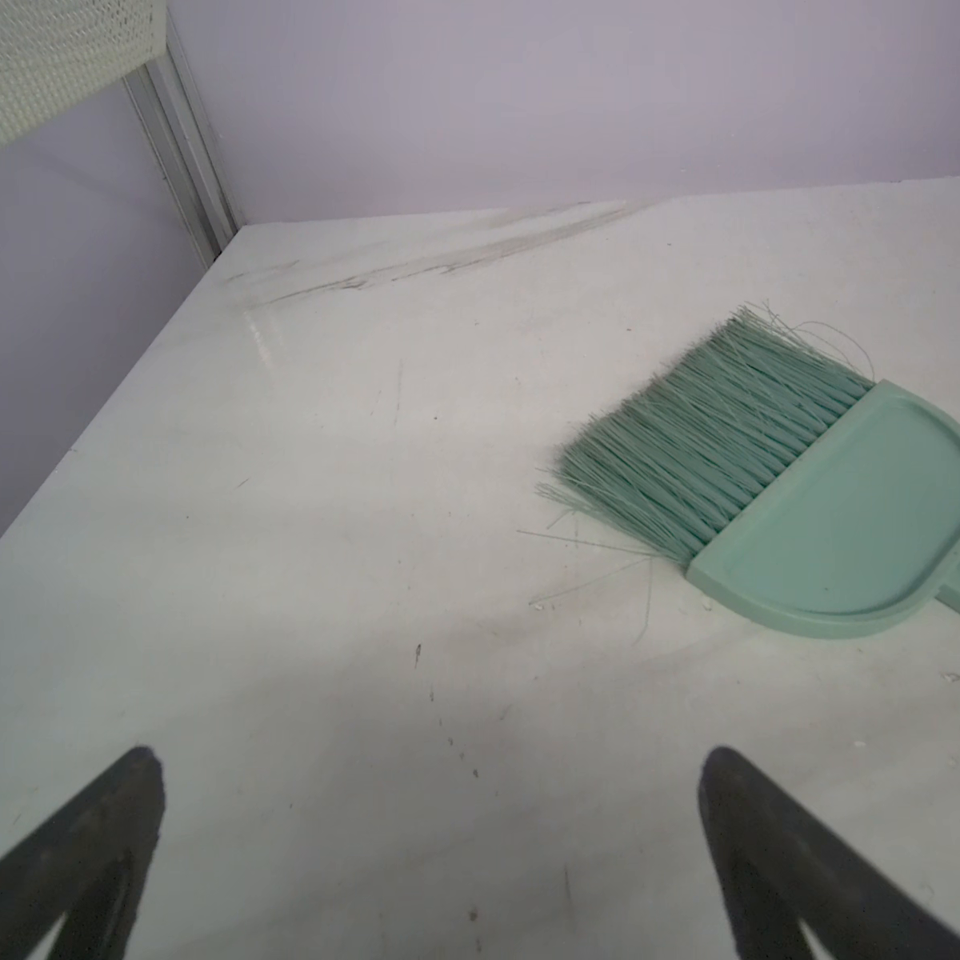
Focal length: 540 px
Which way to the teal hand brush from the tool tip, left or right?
The teal hand brush? right.

